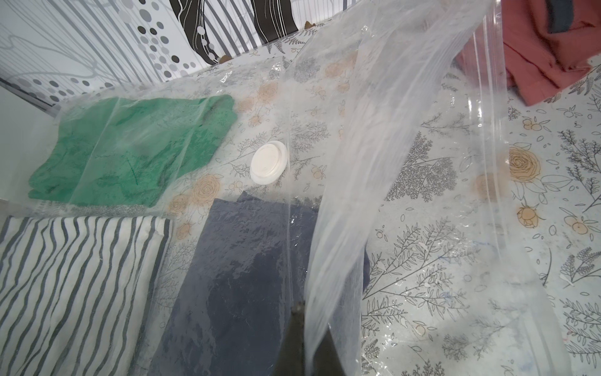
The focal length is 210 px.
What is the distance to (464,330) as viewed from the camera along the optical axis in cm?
18.0

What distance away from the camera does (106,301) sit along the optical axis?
0.249 metres

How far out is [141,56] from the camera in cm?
38.7

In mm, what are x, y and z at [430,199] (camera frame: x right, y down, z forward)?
(135, 11, 226)

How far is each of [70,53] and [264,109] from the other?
351mm

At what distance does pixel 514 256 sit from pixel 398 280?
0.345 ft

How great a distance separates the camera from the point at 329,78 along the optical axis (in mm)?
324

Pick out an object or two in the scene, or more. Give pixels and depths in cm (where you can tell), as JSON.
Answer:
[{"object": "blue cloth", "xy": [243, 277]}, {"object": "round white valve", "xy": [269, 162], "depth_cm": 28.4}]

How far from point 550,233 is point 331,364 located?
0.257 meters

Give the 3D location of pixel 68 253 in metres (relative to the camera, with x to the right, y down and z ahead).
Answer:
(-0.321, 0.081, 0.287)

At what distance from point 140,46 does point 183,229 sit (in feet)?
1.093

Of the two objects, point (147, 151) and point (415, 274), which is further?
point (147, 151)

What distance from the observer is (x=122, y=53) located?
0.377 m

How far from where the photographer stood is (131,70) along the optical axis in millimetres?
400

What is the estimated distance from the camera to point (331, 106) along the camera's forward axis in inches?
11.87

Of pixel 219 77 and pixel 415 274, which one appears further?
pixel 219 77

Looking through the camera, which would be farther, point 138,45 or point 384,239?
point 138,45

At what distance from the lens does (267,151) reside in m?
0.291
